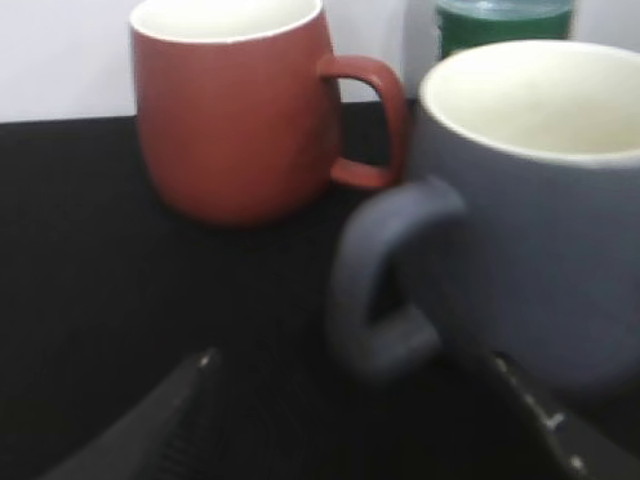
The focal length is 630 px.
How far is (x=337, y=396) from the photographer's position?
0.192 meters

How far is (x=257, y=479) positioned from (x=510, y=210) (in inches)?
3.78

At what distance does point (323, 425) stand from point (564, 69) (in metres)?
0.128

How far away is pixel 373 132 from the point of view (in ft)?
1.081

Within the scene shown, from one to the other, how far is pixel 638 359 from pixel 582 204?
0.187 ft

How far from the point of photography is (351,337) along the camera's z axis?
0.562ft

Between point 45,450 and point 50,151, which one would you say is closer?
point 45,450

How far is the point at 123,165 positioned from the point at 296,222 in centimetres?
10.4

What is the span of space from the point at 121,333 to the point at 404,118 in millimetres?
131

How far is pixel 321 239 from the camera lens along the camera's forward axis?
25.6 centimetres

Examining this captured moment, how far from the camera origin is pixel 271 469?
0.173 m

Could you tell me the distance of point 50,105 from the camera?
36.2cm

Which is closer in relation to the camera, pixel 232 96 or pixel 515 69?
pixel 515 69

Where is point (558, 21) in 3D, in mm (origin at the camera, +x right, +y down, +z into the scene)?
(95, -87, 252)

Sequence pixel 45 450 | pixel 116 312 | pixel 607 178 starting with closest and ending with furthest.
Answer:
pixel 607 178 → pixel 45 450 → pixel 116 312

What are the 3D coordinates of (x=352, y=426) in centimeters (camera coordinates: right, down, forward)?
(0.9, 5.3, 18.3)

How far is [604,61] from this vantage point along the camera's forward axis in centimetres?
18.4

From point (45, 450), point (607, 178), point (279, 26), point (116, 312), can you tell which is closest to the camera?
point (607, 178)

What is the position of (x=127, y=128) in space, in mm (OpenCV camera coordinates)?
(-105, -61, 349)

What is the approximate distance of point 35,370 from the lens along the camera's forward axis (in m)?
0.208

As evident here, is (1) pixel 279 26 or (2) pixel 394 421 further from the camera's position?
(1) pixel 279 26

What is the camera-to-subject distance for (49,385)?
0.203 metres

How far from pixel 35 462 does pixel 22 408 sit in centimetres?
2.2
